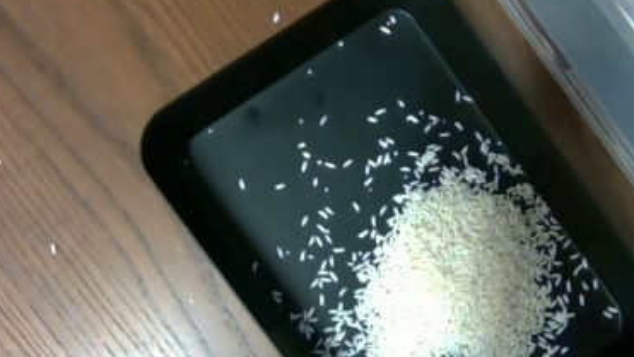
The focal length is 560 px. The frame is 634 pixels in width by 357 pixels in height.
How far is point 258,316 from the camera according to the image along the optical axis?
0.317m

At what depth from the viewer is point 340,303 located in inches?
12.66

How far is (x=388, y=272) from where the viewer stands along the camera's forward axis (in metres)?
0.323

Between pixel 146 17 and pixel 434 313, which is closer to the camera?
pixel 434 313

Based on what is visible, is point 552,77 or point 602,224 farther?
point 552,77

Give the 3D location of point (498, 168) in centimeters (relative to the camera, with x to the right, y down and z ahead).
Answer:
(11.1, -0.6, 32.9)

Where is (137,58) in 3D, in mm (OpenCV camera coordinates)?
(-101, -68, 338)

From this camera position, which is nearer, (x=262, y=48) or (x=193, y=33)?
(x=262, y=48)

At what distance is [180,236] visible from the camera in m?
0.327

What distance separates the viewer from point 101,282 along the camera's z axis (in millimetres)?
325

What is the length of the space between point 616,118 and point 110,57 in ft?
0.994

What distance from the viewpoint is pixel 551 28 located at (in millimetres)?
331

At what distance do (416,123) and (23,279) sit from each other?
238mm

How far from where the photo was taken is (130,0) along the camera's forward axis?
13.45 inches

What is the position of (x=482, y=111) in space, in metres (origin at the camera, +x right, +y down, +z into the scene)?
(0.102, -0.041, 0.332)

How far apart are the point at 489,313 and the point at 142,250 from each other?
0.205 meters

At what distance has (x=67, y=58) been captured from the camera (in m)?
0.339

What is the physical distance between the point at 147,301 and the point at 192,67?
136 mm

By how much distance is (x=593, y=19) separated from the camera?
28.7cm

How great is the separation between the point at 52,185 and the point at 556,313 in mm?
303

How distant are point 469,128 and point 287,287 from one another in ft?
0.472
